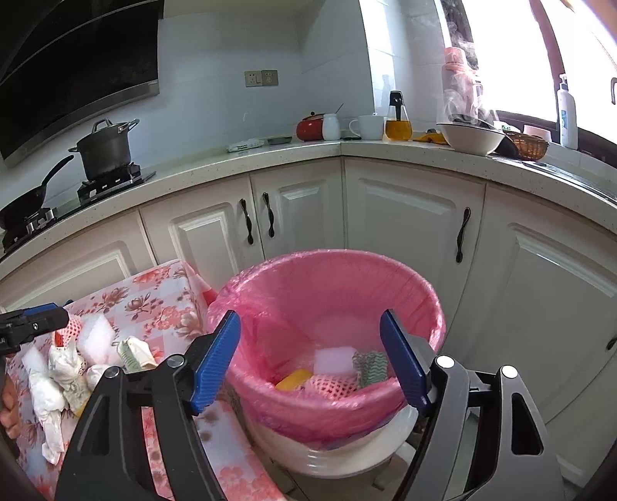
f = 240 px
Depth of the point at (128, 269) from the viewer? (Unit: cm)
I'd say 47.7 cm.
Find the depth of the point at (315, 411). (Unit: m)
Somewhere near 0.141 m.
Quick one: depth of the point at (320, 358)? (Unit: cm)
I'd estimate 35.3 cm.
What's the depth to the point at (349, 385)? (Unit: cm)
That's 29.4 cm.
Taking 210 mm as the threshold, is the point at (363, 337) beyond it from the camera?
yes
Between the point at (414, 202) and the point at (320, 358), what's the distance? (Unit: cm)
Around 41.8 cm.
